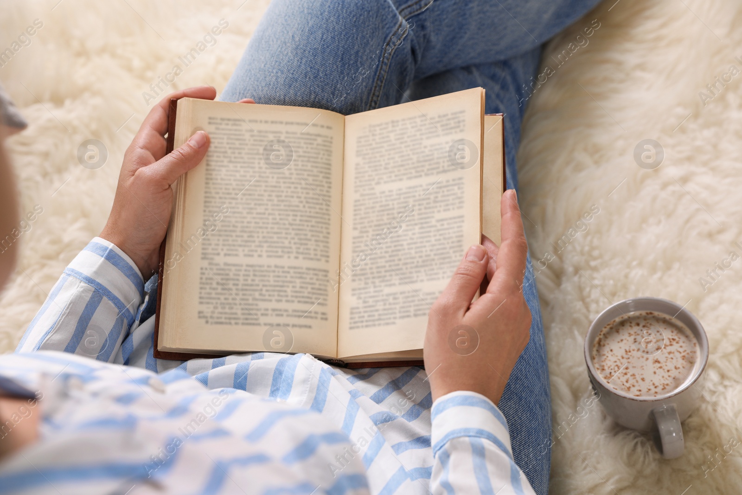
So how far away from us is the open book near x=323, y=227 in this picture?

22.1 inches

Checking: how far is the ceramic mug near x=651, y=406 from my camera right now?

20.7 inches

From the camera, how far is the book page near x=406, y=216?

21.6 inches

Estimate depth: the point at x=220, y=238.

21.9 inches

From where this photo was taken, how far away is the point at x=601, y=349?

21.7 inches

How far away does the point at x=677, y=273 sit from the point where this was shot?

25.3 inches

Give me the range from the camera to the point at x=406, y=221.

21.6 inches

